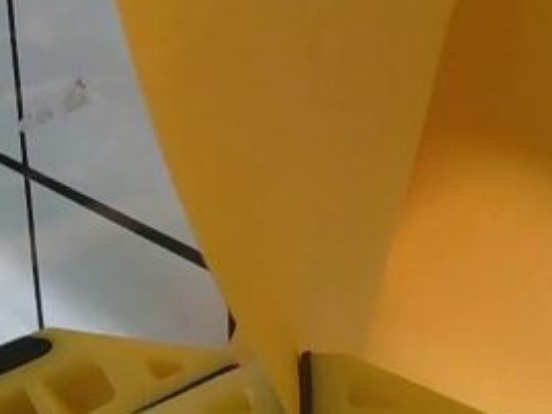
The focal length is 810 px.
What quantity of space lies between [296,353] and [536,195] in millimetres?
54

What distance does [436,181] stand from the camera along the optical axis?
13.6cm

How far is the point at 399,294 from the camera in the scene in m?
0.148

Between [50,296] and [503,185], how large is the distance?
178 mm

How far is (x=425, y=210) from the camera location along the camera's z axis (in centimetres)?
13.9

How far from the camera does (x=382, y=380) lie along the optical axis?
85 mm

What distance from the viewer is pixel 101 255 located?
23.2cm

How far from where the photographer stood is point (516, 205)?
126 mm

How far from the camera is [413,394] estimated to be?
82 millimetres

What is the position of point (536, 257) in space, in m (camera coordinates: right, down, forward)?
(0.040, 0.008, 0.126)

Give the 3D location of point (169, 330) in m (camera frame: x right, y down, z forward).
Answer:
(-0.027, 0.031, 0.215)

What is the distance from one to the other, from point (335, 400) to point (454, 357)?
68 millimetres

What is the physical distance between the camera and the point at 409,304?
0.482 ft

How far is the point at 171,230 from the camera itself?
0.201m

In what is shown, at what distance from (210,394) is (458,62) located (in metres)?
0.069

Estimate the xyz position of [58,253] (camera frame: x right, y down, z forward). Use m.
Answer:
(-0.066, 0.014, 0.252)

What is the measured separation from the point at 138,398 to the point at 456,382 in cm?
5.5
